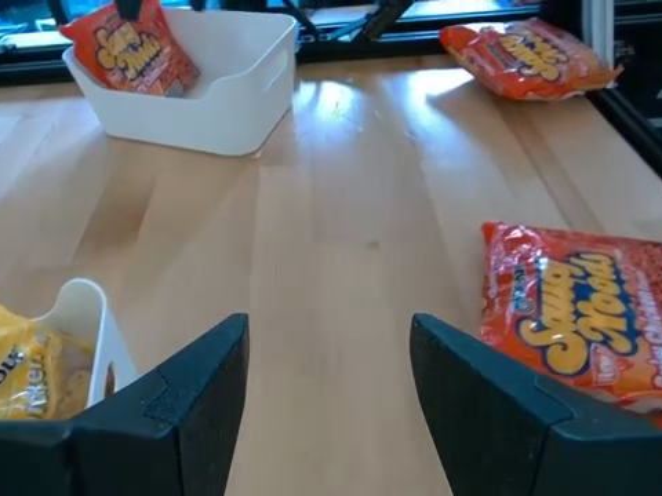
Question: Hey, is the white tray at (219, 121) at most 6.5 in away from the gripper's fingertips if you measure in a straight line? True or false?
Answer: False.

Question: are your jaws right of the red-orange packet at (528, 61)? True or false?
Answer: False.

